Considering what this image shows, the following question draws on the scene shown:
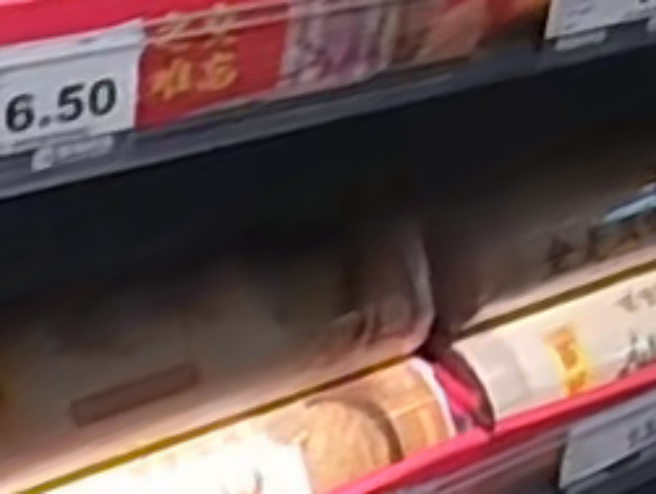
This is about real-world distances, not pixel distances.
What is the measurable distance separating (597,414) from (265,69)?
289 millimetres

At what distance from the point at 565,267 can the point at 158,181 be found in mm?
200

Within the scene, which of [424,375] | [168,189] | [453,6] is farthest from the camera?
[424,375]

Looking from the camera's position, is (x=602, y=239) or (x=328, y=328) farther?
(x=602, y=239)

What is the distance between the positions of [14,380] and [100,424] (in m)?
0.035

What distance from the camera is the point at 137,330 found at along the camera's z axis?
1.847 feet

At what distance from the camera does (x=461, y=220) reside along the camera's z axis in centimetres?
66.5

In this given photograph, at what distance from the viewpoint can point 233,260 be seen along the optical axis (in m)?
0.588

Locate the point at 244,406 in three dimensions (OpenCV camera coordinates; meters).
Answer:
(-0.032, 0.062, 0.592)

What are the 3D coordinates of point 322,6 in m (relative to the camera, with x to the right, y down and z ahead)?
(-0.002, -0.076, 0.475)

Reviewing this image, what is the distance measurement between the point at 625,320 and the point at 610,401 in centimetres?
4.0

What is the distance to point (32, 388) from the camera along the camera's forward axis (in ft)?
1.757

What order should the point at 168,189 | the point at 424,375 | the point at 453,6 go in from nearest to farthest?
the point at 453,6, the point at 168,189, the point at 424,375

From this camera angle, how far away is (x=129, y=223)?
1.848ft

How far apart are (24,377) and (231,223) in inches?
4.04

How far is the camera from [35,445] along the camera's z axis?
53.1 cm

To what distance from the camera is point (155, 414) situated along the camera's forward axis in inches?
22.09

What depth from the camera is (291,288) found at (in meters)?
0.603

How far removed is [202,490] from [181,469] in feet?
0.037

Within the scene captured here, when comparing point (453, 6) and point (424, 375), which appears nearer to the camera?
point (453, 6)

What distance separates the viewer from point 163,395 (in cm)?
56.4

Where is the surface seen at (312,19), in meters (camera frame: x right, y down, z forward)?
(-0.005, -0.072, 0.476)
